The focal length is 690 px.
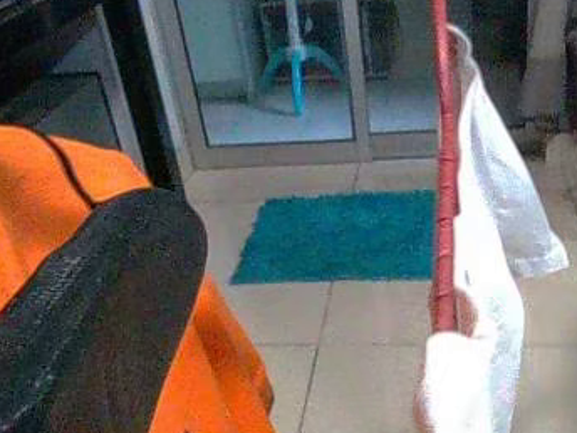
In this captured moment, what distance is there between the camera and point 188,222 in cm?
9.9

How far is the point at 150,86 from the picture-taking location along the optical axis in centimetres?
137.0

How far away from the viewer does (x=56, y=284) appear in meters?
0.07

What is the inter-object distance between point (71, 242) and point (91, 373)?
0.02 metres

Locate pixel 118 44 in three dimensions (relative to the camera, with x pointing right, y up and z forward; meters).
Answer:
(-0.321, 0.328, 1.313)

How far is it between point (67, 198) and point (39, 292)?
208mm

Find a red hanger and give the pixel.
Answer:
[445,109]

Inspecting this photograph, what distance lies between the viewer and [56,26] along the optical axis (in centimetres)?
104.6

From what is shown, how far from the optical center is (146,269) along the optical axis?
0.08 metres

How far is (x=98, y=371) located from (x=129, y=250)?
1.5cm

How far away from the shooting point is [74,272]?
0.245ft

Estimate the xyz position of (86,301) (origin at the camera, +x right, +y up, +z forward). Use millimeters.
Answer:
(-20, -8, 72)

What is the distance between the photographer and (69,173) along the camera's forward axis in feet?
0.91

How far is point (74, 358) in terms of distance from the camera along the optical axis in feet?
0.22

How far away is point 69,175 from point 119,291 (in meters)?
0.21
